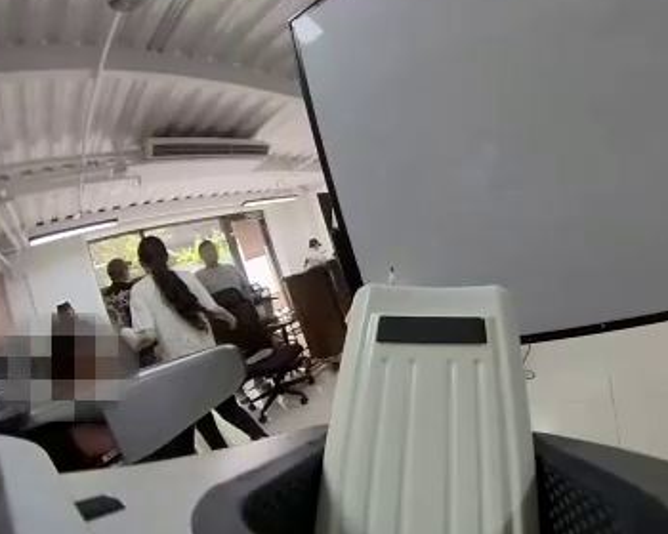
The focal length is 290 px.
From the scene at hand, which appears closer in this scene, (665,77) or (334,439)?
(334,439)

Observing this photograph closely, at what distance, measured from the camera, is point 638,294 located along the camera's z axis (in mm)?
298

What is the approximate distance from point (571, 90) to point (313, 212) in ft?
17.054

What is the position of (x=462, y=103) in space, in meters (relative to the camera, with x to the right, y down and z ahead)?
(0.208, -0.294, 0.434)

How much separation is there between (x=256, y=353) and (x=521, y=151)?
2.896 meters

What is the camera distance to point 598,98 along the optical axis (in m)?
0.288

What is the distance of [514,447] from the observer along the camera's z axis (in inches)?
2.38

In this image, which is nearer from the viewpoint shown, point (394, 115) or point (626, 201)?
point (626, 201)

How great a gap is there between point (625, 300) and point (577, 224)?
163 mm

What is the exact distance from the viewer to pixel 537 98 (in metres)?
0.352

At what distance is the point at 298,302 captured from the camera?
124.45 inches

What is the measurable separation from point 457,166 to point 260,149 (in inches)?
146.49

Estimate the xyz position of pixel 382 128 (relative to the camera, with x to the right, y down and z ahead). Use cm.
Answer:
(8.4, -27.6, 54.4)

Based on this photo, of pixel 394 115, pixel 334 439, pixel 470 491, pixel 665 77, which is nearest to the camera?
pixel 470 491

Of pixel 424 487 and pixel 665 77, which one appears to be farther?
pixel 665 77

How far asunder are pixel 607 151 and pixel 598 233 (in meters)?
0.138

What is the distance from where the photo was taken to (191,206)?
5.060 metres

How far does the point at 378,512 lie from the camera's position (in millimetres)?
63

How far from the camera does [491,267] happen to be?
461mm

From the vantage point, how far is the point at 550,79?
1.084 feet

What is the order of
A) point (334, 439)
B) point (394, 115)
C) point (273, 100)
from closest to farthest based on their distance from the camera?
point (334, 439)
point (394, 115)
point (273, 100)

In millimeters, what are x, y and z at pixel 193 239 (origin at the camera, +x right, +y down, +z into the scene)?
(-2571, -499, 5396)

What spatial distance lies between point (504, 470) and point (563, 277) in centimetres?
46.9
